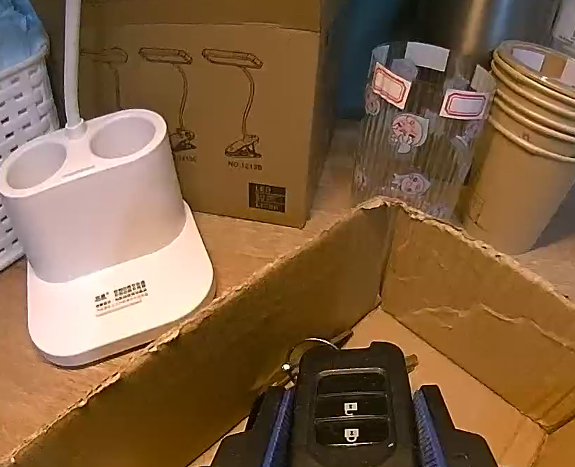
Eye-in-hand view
how much further is the spot at pixel (145, 70) than the smooth black car key at (355, 442) from the cam
Answer in meters. A rough figure will do. 0.11 metres
What depth would a depth sensor at the camera report for the rough cardboard box at (498, 303)? Answer in meters. A rough figure will do. 0.15 metres
how far is the smooth black car key at (355, 442) from the rough cardboard box at (498, 303) in real life
Answer in meters. A rough figure will do. 0.09 metres
Guess how far the spot at pixel (188, 104) is from the lens. Answer in meters. A rough figure will do. 0.21 metres
Of the spot at pixel (184, 335) and the spot at pixel (544, 276), which one is farther from the camera? the spot at pixel (544, 276)
What is the direct line distance between the spot at pixel (544, 276) and the spot at pixel (95, 397)? Answer in meters. A rough figure will do. 0.24 metres
